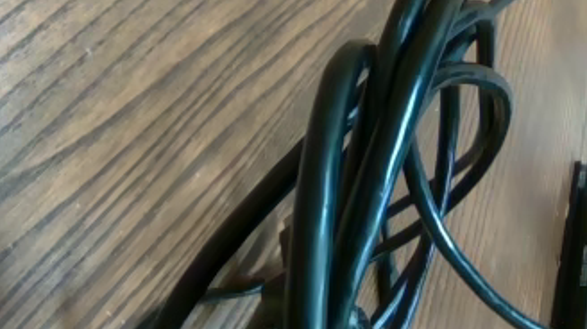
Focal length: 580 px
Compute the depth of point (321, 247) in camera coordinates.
It's 7.3 centimeters away.
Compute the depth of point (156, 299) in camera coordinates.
It's 19.0 centimeters away.
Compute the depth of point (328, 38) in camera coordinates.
It's 28.2 centimeters away.
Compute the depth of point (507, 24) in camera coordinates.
It's 49.1 centimeters away.
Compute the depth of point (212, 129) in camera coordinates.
It's 21.7 centimeters away.
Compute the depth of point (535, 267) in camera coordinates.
It's 45.9 centimeters away.
